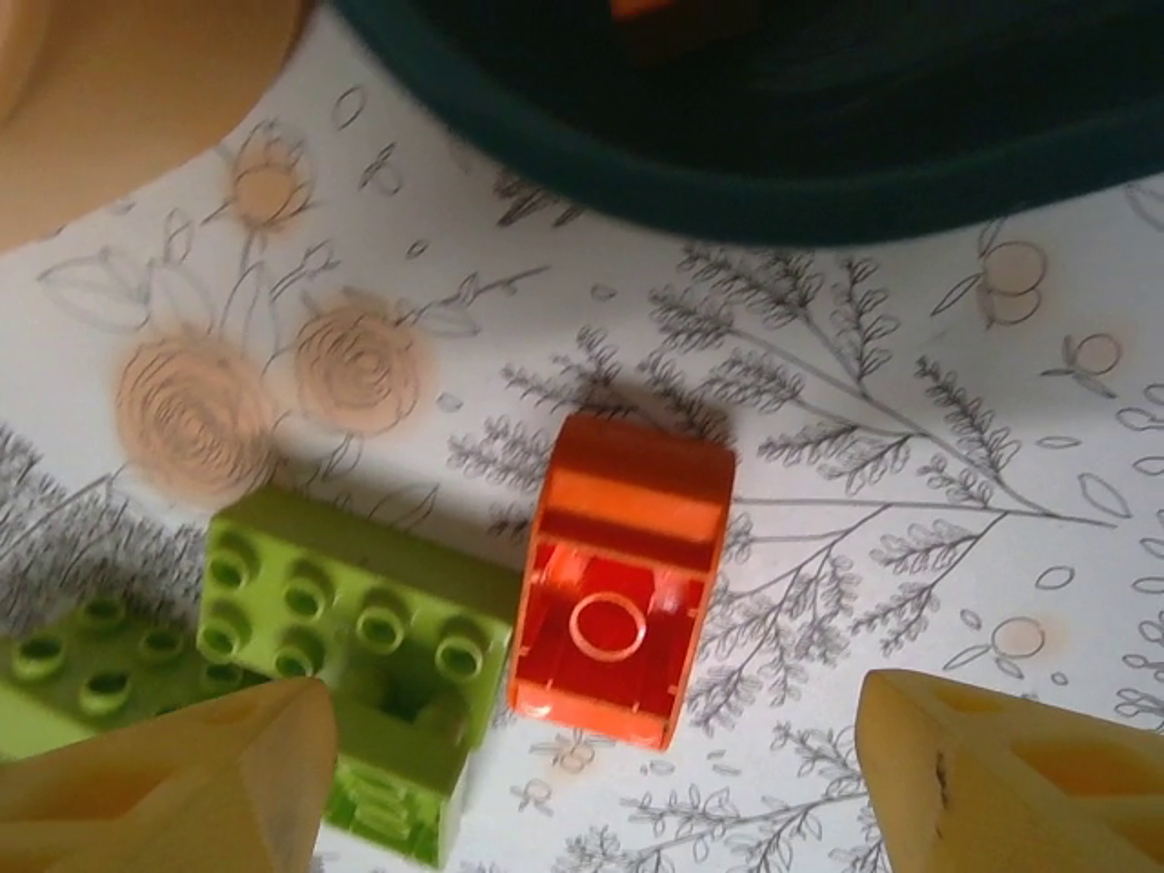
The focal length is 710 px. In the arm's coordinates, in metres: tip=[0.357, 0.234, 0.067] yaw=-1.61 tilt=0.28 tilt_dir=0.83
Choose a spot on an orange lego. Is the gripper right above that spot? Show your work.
Orange lego: pixel (637, 499)
Going straight down, the gripper lands at: (632, 595)
Error right in the image: about 0.001 m
Error up in the image: about 0.017 m
Image right, in the arm's axes = (cos(yaw), sin(yaw)) = (cos(-1.61), sin(-1.61)) = (-0.039, -0.999)
Image up, in the arm's axes = (-sin(yaw), cos(yaw)) = (0.999, -0.039)
Move = error right * image right + error up * image up = 0.001 * (-0.039, -0.999) + 0.017 * (0.999, -0.039) = (0.017, -0.002) m
Goal = tip + move = (0.357, 0.234) + (0.017, -0.002) = (0.374, 0.232) m
Length of the move = sqrt(0.017^2 + (-0.002)^2) = 0.017 m
Lined up (within 0.02 m)? 0.017 < 0.02, so yes
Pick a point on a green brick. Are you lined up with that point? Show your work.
Green brick: pixel (341, 599)
Going straight down, the gripper lands at: (632, 595)
Error right in the image: about -0.056 m
Error up in the image: about -0.006 m
Image right, in the arm's axes = (cos(yaw), sin(yaw)) = (cos(-1.61), sin(-1.61)) = (-0.039, -0.999)
Image up, in the arm's axes = (-sin(yaw), cos(yaw)) = (0.999, -0.039)
Move = error right * image right + error up * image up = -0.056 * (-0.039, -0.999) + (-0.006) * (0.999, -0.039) = (-0.004, 0.056) m
Goal = tip + move = (0.357, 0.234) + (-0.004, 0.056) = (0.353, 0.290) m
Length of the move = sqrt((-0.004)^2 + 0.056^2) = 0.056 m
Lined up (within 0.02 m)? 0.056 >= 0.02, so no
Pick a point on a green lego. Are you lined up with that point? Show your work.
Green lego: pixel (99, 672)
Going straight down, the gripper lands at: (632, 595)
Error right in the image: about -0.115 m
Error up in the image: about -0.028 m
Image right, in the arm's axes = (cos(yaw), sin(yaw)) = (cos(-1.61), sin(-1.61)) = (-0.039, -0.999)
Image up, in the arm's axes = (-sin(yaw), cos(yaw)) = (0.999, -0.039)
Move = error right * image right + error up * image up = -0.115 * (-0.039, -0.999) + (-0.028) * (0.999, -0.039) = (-0.023, 0.116) m
Goal = tip + move = (0.357, 0.234) + (-0.023, 0.116) = (0.334, 0.350) m
Length of the move = sqrt((-0.023)^2 + 0.116^2) = 0.118 m
Lined up (within 0.02 m)? 0.118 >= 0.02, so no
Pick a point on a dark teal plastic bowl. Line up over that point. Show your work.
Dark teal plastic bowl: pixel (862, 119)
Going straight down, the gripper lands at: (632, 595)
Error right in the image: about 0.035 m
Error up in the image: about 0.076 m
Image right, in the arm's axes = (cos(yaw), sin(yaw)) = (cos(-1.61), sin(-1.61)) = (-0.039, -0.999)
Image up, in the arm's axes = (-sin(yaw), cos(yaw)) = (0.999, -0.039)
Move = error right * image right + error up * image up = 0.035 * (-0.039, -0.999) + 0.076 * (0.999, -0.039) = (0.075, -0.038) m
Goal = tip + move = (0.357, 0.234) + (0.075, -0.038) = (0.432, 0.196) m
Length of the move = sqrt(0.075^2 + (-0.038)^2) = 0.084 m
Lined up to begin with (within 0.02 m)? 0.084 >= 0.02, so no
